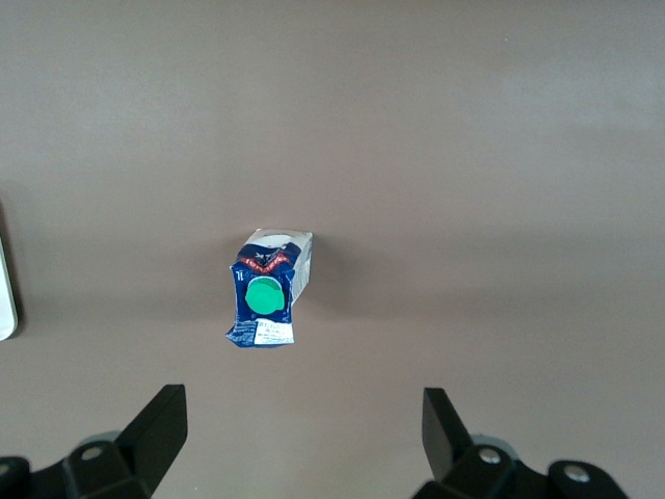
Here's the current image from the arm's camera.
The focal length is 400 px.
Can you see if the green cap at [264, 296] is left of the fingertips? yep
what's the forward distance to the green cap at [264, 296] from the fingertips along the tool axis 0.194 m
